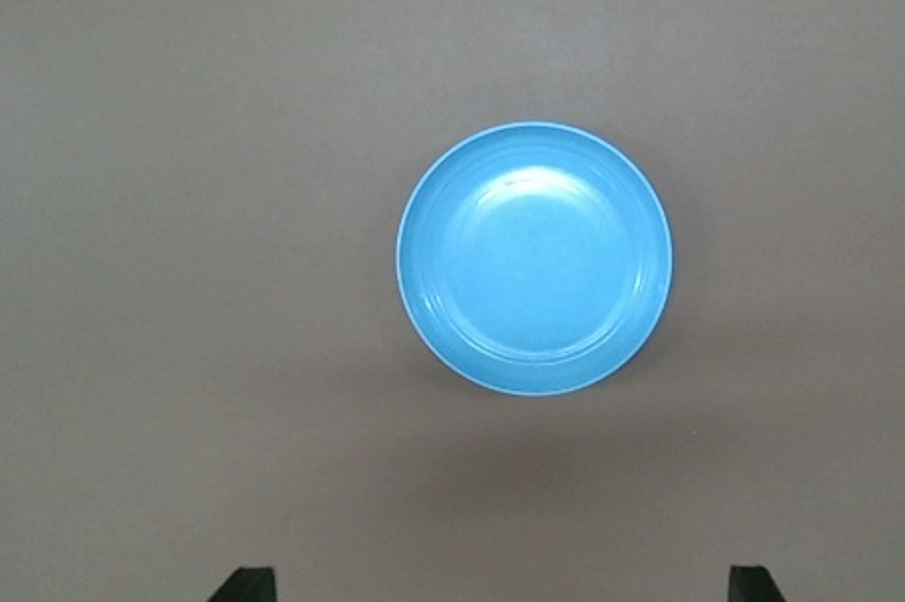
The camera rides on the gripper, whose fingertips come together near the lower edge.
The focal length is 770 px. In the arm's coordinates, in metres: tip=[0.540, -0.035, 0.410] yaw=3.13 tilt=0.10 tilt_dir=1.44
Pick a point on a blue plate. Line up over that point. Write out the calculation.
Blue plate: at (532, 259)
Spot straight below the gripper: (545, 277)
Error right in the image ~ -0.009 m
Error up in the image ~ 0.014 m
Image right, in the arm's axes = (cos(yaw), sin(yaw)) = (cos(3.13), sin(3.13)) = (-1.000, 0.012)
Image up, in the arm's axes = (-sin(yaw), cos(yaw)) = (-0.012, -1.000)
Move = error right * image right + error up * image up = -0.009 * (-1.000, 0.012) + 0.014 * (-0.012, -1.000) = (0.009, -0.014) m
Goal = tip + move = (0.540, -0.035) + (0.009, -0.014) = (0.549, -0.049) m
Distance to move = sqrt(0.009**2 + (-0.014)**2) = 0.017 m
Lined up before the move (within 0.02 m)? 0.017 < 0.02, so yes
